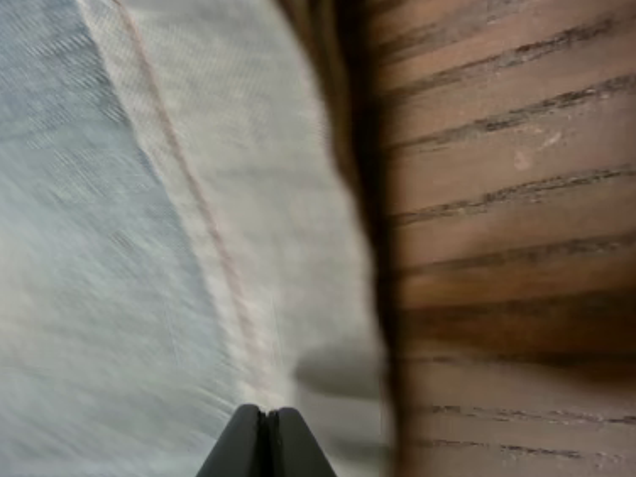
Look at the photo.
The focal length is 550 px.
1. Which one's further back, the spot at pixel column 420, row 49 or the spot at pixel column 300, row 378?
spot at pixel column 300, row 378
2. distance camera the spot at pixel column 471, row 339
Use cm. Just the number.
10.1
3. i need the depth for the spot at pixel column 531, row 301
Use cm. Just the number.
9.4
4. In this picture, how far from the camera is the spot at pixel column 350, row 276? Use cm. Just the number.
11.0
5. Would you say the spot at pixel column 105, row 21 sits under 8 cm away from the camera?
No.
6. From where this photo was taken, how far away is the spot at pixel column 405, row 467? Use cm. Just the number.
11.7
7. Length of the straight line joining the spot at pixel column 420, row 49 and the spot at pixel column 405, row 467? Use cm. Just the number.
8.3
